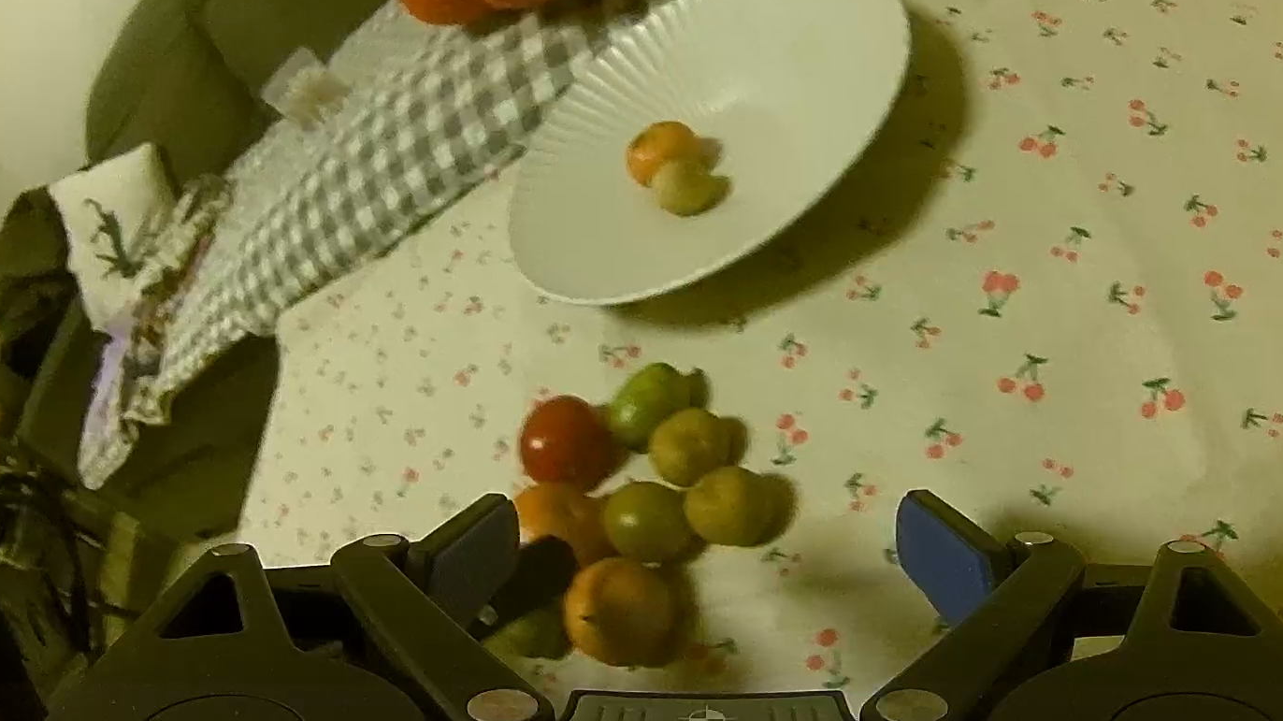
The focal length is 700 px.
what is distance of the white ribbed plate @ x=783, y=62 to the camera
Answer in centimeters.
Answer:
Around 32.5 cm
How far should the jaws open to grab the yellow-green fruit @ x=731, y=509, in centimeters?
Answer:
Around 2.9 cm
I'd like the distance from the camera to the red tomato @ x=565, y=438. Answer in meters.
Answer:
Around 0.259 m
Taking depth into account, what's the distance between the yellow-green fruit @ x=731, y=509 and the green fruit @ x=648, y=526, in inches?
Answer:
Around 1.3 in
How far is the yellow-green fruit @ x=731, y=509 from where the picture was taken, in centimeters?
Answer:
Around 21.1 cm
